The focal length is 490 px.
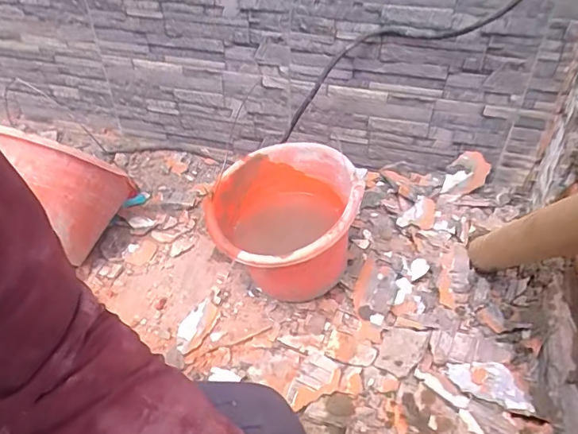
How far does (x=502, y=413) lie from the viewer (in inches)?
24.32

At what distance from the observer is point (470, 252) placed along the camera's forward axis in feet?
2.572

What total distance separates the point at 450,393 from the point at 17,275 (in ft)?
1.868

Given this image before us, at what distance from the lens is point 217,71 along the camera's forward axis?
923 millimetres

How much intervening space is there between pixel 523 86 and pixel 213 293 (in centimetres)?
60.0

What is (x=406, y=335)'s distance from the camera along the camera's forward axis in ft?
2.270

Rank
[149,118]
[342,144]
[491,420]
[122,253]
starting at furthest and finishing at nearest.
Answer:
[149,118], [342,144], [122,253], [491,420]

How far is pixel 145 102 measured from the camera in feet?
3.391

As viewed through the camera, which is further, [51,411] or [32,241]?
[51,411]

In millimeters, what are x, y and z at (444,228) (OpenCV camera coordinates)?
(264, 20, 829)

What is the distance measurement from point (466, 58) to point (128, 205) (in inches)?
25.90

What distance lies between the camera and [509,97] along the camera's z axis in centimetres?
80.1

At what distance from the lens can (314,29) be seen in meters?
0.815

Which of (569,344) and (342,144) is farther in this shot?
(342,144)

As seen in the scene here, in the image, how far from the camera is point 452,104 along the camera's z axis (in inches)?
32.85

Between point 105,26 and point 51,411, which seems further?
point 105,26

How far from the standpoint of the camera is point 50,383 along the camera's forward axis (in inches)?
12.07

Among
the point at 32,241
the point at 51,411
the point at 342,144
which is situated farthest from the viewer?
the point at 342,144

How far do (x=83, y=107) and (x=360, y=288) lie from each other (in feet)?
2.452

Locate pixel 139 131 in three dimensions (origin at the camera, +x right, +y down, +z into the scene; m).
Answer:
(-0.333, -0.190, 1.084)

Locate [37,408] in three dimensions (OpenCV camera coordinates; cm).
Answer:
(-15.9, 12.1, 30.8)

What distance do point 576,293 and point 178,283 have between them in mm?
591

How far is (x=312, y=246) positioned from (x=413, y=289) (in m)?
0.243
